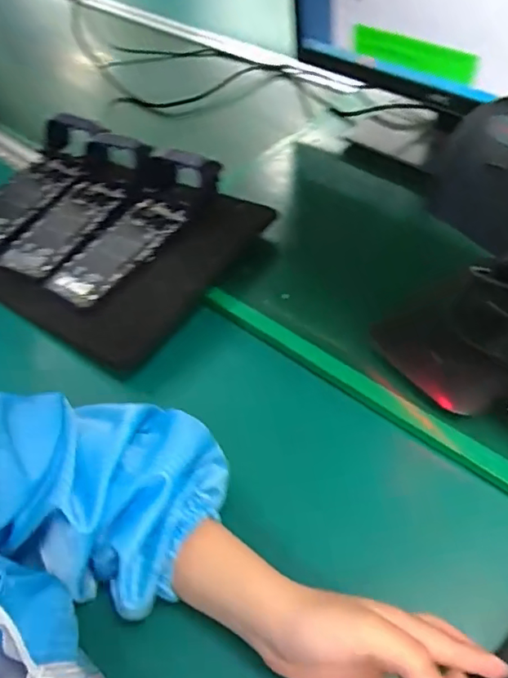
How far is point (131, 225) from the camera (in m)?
0.528
